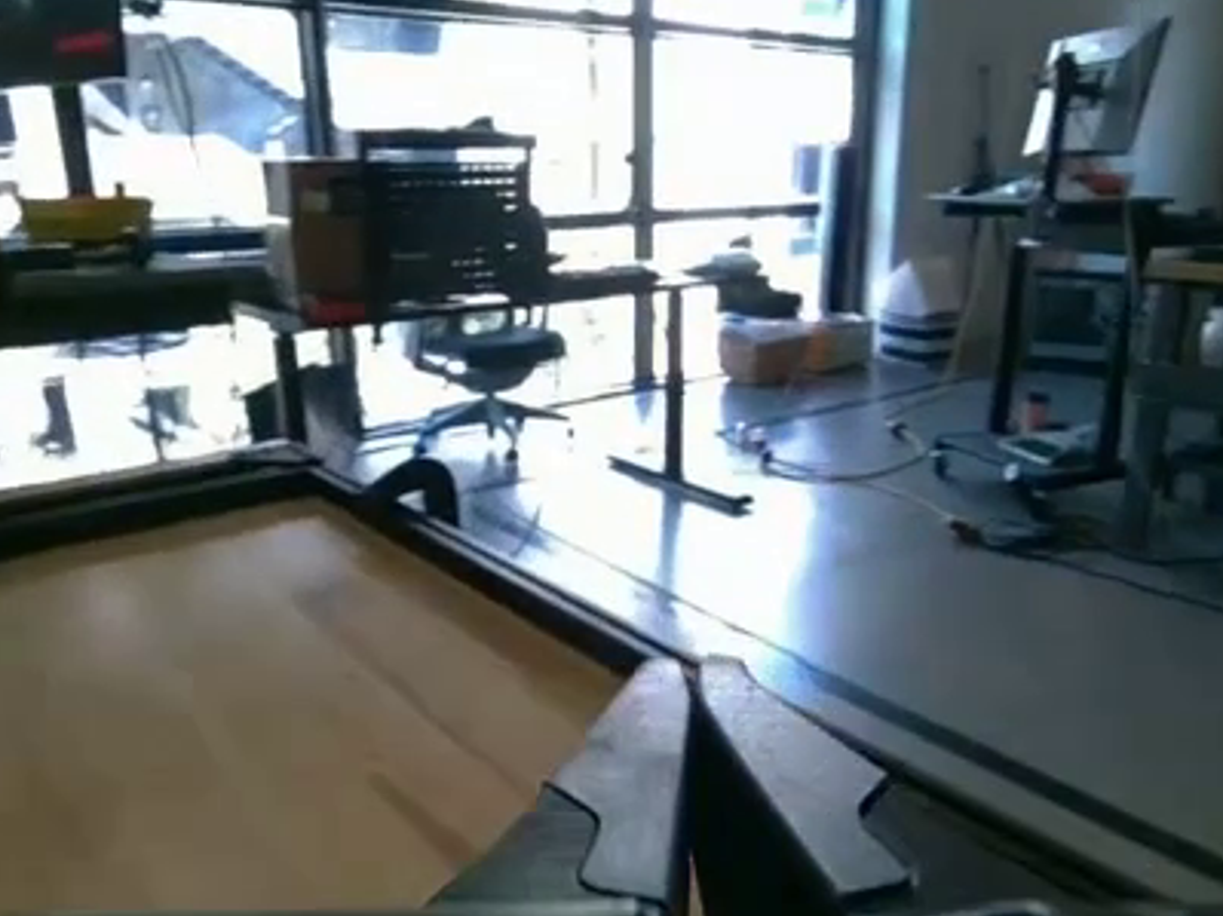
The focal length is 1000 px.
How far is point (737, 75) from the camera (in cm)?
477.3
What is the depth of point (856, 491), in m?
3.575
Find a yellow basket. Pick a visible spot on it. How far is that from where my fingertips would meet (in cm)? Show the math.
Where the fingertips would meet: pixel (702, 704), depth ≈ 10.9 cm
Yellow basket: pixel (72, 219), depth ≈ 123.3 cm
Forward = object depth - fingertip depth = 123.3 - 10.9 = 112.4 cm
Right of the fingertips ≈ -67.7 cm
Down from the fingertips ≈ -41.2 cm
Straight-line distance = √(forward² + right² + down²) = √(112.4² + (-67.7)² + (-41.2)²) = 137.5 cm
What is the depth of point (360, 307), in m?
2.399
